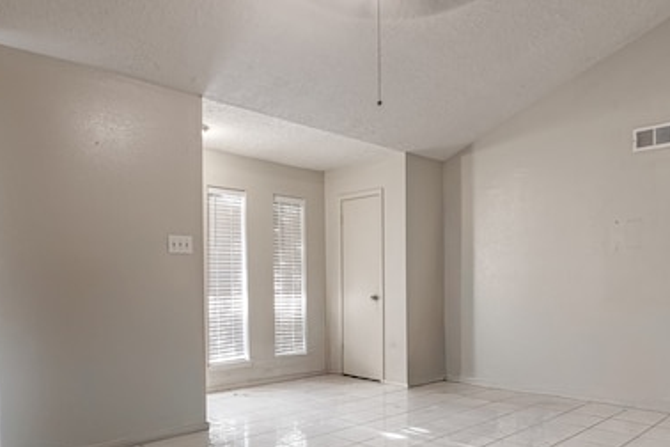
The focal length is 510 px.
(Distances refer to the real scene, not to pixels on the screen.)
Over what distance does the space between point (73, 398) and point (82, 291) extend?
72cm

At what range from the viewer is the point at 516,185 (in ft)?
17.5

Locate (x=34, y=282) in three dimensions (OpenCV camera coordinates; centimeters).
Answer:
(-192, 41, 355)

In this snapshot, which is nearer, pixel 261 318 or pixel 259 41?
pixel 259 41

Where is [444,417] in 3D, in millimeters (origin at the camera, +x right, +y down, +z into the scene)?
(962, 1709, 4218)

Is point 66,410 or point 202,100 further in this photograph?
point 202,100

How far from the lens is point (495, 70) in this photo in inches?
183

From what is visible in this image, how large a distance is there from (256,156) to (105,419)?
341 cm

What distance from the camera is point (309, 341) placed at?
6.58 meters

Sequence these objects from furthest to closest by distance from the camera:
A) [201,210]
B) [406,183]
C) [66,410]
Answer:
[406,183], [201,210], [66,410]

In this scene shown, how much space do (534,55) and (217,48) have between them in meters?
2.68

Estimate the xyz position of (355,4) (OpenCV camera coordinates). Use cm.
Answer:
(17, -149, 370)

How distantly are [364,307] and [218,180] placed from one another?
2243 millimetres

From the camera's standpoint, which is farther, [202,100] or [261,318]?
[261,318]

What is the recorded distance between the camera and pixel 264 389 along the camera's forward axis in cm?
576

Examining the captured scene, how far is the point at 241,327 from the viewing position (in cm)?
602

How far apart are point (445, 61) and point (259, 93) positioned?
159cm

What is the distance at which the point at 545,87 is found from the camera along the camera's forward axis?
5048 mm

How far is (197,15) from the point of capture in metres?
3.61

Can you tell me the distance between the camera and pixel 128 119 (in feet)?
13.3

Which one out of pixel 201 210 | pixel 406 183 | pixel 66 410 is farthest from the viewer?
pixel 406 183

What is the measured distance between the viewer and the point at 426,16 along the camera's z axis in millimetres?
3894

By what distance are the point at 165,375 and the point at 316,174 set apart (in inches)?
140
